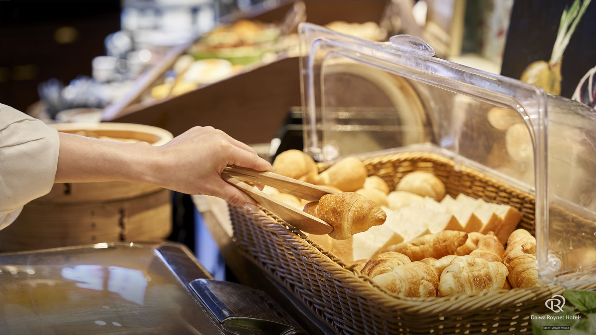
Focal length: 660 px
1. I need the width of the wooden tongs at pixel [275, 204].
4.1 cm.
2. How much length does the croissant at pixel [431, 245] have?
9.1 cm.
